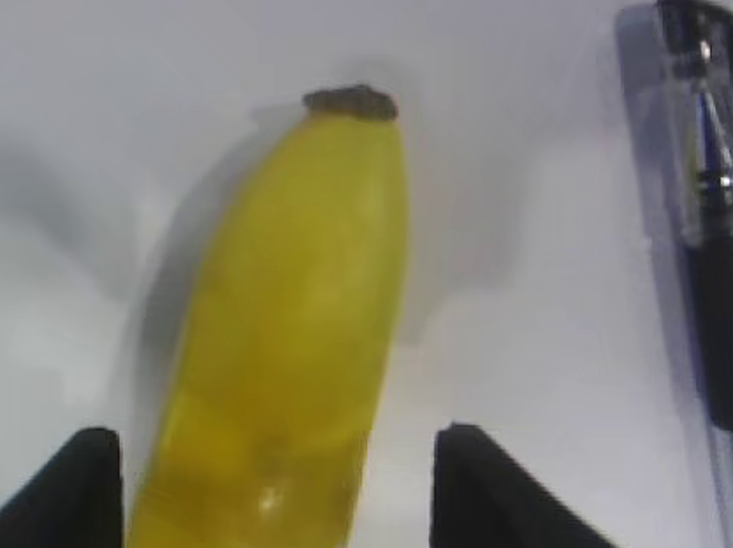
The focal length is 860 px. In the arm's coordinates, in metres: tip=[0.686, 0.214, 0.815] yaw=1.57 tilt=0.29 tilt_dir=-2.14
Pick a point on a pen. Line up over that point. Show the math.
Pen: at (725, 325)
Spot straight below the gripper: (284, 470)
Error right in the picture ~ 0.063 m
Error up in the picture ~ 0.018 m
Picture right, in the arm's axes = (cos(yaw), sin(yaw)) = (cos(1.57), sin(1.57)) = (0.001, 1.000)
Picture up, in the arm's axes = (-sin(yaw), cos(yaw)) = (-1.000, 0.001)
Move = error right * picture right + error up * picture up = 0.063 * (0.001, 1.000) + 0.018 * (-1.000, 0.001) = (-0.018, 0.063) m
Goal = tip + move = (0.686, 0.214) + (-0.018, 0.063) = (0.668, 0.277) m
Distance to move = sqrt((-0.018)**2 + 0.063**2) = 0.066 m
Lined up already (within 0.02 m)? 0.066 >= 0.02, so no
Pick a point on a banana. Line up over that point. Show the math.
Banana: at (285, 397)
Spot straight below the gripper: (284, 470)
Error right in the picture ~ 0.000 m
Error up in the picture ~ 0.011 m
Picture right, in the arm's axes = (cos(yaw), sin(yaw)) = (cos(1.57), sin(1.57)) = (0.001, 1.000)
Picture up, in the arm's axes = (-sin(yaw), cos(yaw)) = (-1.000, 0.001)
Move = error right * picture right + error up * picture up = 0.000 * (0.001, 1.000) + 0.011 * (-1.000, 0.001) = (-0.011, 0.000) m
Goal = tip + move = (0.686, 0.214) + (-0.011, 0.000) = (0.675, 0.214) m
Distance to move = sqrt((-0.011)**2 + 0.000**2) = 0.011 m
Lined up already (within 0.02 m)? 0.011 < 0.02, so yes
